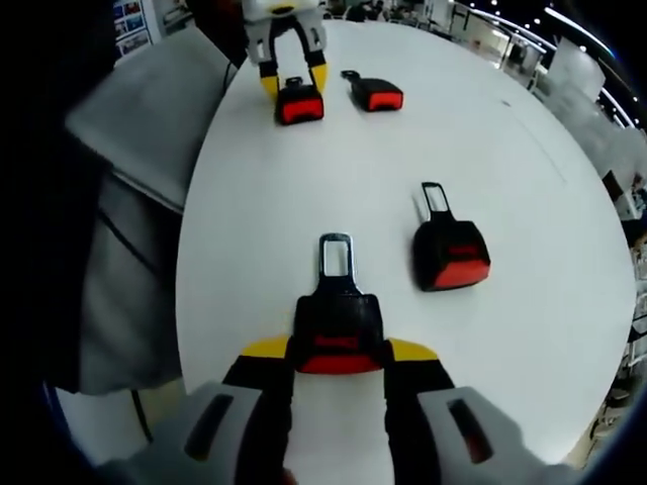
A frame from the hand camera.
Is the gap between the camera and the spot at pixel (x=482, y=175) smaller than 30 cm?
Yes.
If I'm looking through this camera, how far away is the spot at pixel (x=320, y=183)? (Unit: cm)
Depth: 17.7 cm.
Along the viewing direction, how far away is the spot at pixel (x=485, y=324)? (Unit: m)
0.126 m.
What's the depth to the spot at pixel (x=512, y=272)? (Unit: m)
0.141 m or so.
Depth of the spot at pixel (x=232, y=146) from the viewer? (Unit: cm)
Around 20.6 cm.
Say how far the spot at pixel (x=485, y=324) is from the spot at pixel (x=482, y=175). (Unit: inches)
About 6.2 in apart.
